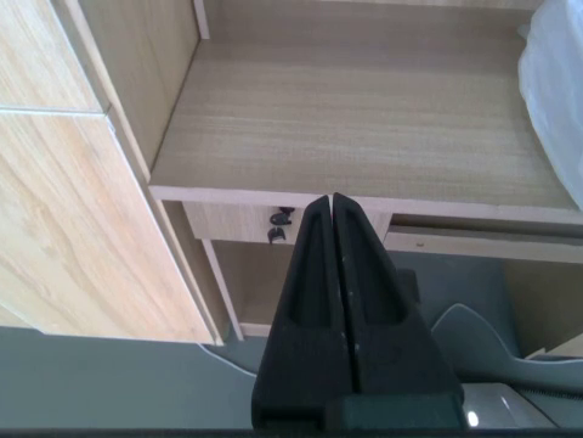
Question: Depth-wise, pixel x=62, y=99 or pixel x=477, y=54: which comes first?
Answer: pixel x=62, y=99

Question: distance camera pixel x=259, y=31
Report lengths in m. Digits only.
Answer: 0.721

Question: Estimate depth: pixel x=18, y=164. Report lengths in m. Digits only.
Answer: 0.502

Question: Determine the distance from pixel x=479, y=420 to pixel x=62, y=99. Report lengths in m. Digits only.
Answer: 1.086

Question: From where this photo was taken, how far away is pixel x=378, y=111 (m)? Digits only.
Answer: 0.602

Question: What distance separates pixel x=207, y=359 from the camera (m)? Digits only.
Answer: 1.091

